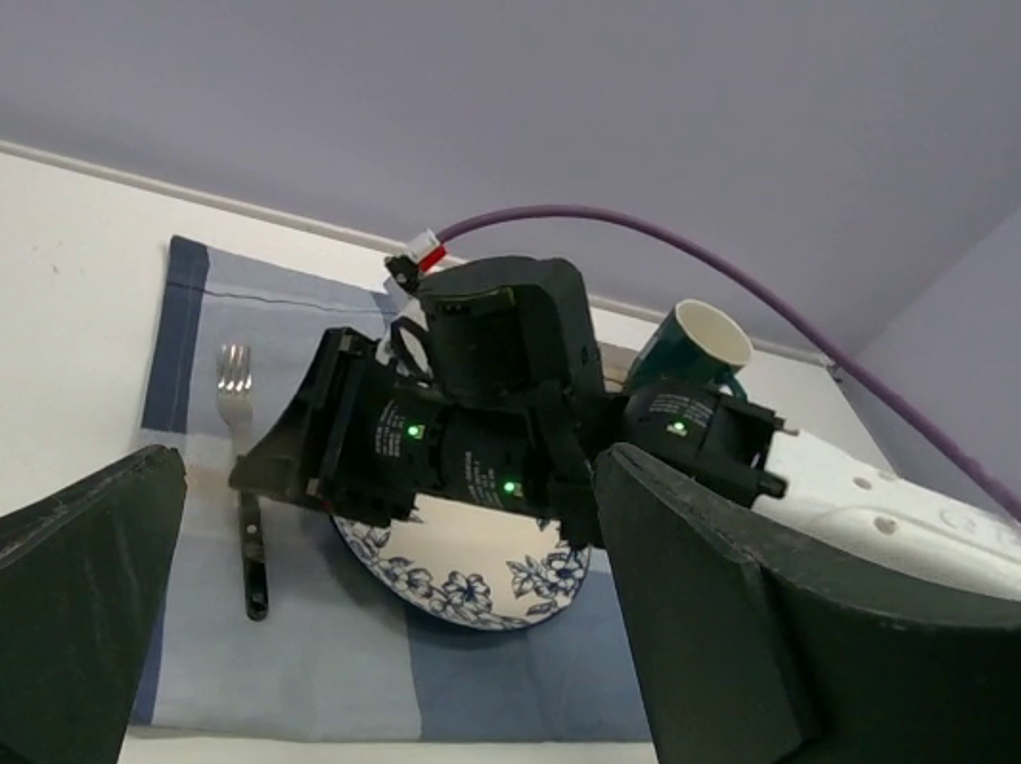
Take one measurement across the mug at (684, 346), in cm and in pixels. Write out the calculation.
True size: about 9.5 cm
Endpoints: (646, 344), (751, 350)
Apparent size = sqrt((751 - 646)^2 + (350 - 344)^2) = 105 px
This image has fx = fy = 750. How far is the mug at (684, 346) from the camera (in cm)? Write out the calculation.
Depth = focal length * true size / apparent size = 750 * 9.5 / 105 = 67.9 cm
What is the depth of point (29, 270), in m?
0.561
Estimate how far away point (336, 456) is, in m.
0.386
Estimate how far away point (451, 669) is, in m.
0.467
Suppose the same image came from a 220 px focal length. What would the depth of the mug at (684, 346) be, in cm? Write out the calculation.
Depth = focal length * true size / apparent size = 220 * 9.5 / 105 = 19.9 cm
